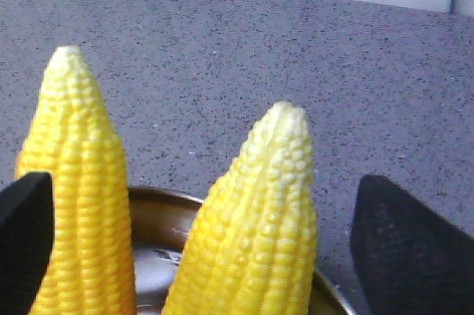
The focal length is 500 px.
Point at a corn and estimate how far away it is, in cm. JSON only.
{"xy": [240, 287], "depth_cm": 16.0}
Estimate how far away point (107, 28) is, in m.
0.559
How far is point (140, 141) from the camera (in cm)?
43.5
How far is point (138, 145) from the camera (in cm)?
43.2
